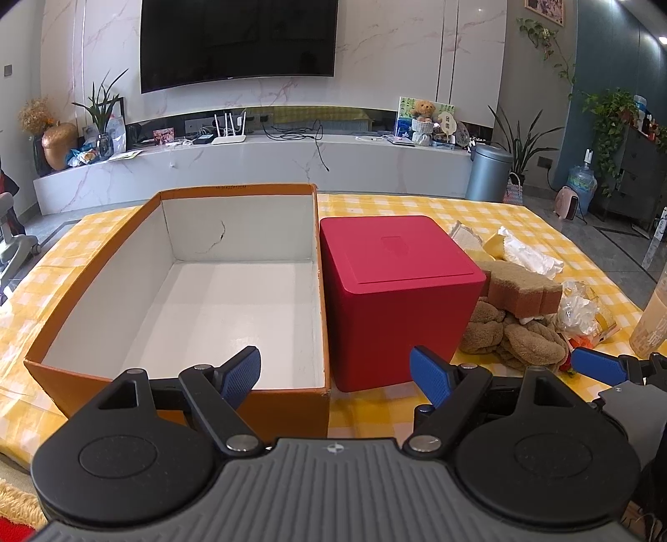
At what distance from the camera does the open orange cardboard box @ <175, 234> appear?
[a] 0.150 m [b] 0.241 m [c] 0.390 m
c
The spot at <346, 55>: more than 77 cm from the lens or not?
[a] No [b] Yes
b
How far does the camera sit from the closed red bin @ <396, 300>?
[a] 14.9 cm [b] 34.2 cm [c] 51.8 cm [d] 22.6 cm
d
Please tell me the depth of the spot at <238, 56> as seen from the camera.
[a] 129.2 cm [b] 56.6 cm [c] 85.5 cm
a
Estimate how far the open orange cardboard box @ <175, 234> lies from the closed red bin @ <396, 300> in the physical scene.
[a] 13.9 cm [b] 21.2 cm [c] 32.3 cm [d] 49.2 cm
c
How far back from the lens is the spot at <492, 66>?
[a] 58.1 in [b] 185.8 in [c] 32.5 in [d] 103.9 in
a
